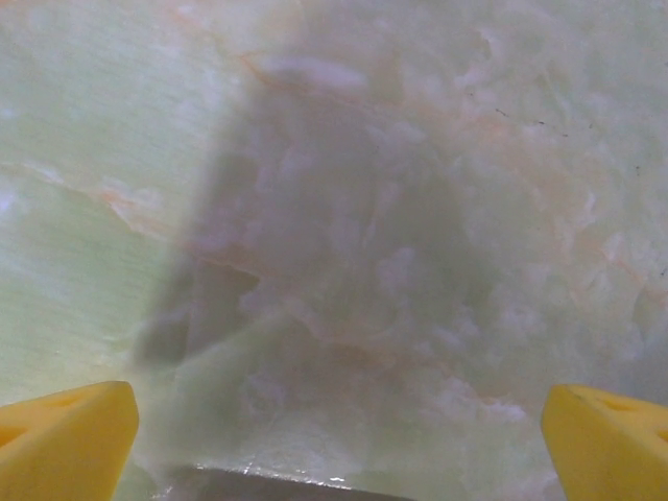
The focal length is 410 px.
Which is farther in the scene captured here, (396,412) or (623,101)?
(623,101)

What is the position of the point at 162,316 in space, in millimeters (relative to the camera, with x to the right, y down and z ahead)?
(-44, 17, 104)

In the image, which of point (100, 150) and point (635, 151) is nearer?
point (100, 150)

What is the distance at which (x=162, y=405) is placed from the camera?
0.340 feet

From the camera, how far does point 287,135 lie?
0.115 m

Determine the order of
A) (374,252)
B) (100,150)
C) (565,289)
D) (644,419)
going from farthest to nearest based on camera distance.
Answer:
(565,289)
(374,252)
(100,150)
(644,419)

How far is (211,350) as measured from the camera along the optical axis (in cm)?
10.8

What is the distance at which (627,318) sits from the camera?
0.157 meters

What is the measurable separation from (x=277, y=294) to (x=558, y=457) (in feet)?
0.251

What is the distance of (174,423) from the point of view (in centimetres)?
10.5

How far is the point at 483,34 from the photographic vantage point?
5.39 inches

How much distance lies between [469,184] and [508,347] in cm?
5.7

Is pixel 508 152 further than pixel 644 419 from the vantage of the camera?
Yes

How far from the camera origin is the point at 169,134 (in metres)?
0.105

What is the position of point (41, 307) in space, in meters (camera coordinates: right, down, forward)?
(-0.069, 0.013, 0.096)

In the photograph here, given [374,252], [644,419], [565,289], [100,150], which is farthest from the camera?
[565,289]

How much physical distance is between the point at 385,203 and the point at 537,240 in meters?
0.060

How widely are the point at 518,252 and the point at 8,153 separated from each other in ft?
0.485

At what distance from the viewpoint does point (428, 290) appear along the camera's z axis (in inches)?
5.08

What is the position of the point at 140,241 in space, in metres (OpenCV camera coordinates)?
(-0.049, -0.002, 0.103)

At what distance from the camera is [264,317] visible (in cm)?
11.2

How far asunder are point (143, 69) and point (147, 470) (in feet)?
0.333

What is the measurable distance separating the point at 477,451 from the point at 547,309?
0.179ft
